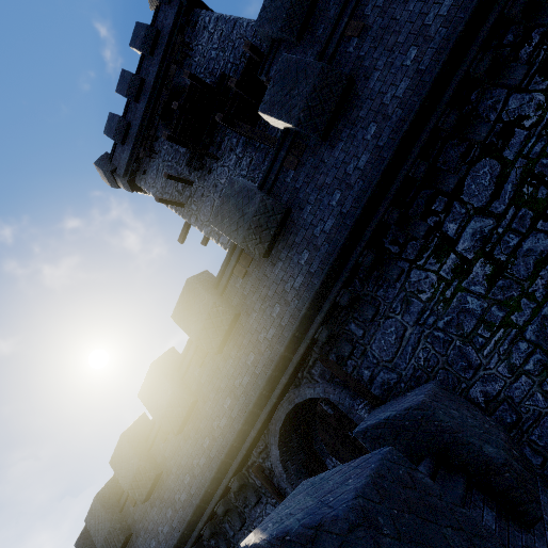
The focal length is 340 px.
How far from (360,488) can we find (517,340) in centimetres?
475

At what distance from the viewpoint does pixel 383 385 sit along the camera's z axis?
7433 millimetres

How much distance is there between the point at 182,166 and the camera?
17666mm

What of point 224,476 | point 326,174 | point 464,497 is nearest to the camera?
point 464,497

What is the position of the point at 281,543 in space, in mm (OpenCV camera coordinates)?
(63, 2354, 3020)

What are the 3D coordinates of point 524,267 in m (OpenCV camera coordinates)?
(4.34, -0.12, 6.14)

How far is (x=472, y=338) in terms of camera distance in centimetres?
655

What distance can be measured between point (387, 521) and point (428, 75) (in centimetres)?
714

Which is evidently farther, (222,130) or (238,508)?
(222,130)

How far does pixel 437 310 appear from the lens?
22.6 ft

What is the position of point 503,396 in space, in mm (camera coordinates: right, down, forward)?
(4071, 2170, 6291)

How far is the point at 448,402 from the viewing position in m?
5.63

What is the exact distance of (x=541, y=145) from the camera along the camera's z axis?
602 centimetres

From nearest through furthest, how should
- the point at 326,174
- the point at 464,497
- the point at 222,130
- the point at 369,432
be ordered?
the point at 464,497
the point at 369,432
the point at 326,174
the point at 222,130

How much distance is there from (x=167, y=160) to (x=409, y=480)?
1846 centimetres

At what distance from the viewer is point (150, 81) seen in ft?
60.6

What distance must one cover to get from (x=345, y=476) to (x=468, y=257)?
15.8ft

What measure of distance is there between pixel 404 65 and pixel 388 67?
311 mm

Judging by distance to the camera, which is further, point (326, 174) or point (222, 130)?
point (222, 130)

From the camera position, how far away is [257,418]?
28.9 feet

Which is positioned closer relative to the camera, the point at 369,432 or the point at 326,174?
the point at 369,432

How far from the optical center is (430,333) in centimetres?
694

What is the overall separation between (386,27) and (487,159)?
3.38 metres
